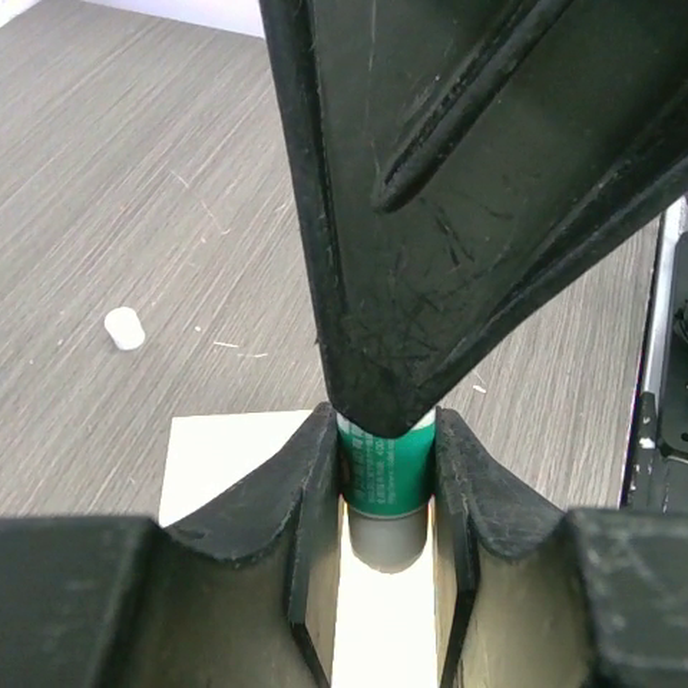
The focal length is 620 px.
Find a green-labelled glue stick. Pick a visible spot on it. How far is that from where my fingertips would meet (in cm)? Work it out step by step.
Where the fingertips would meet: at (384, 422), depth: about 14.9 cm
Green-labelled glue stick: at (384, 476), depth: about 10.0 cm
Ahead = object depth - fingertip depth = 10.0 - 14.9 = -4.9 cm
Right of the fingertips: about 0.1 cm
Down from the fingertips: about 0.3 cm
Distance = sqrt(ahead^2 + right^2 + down^2) = sqrt((-4.9)^2 + 0.1^2 + 0.3^2) = 4.9 cm
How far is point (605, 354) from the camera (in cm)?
41.7
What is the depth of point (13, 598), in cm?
3.2
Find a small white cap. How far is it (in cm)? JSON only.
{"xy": [123, 323], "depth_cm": 39.8}
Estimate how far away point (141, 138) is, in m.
0.55
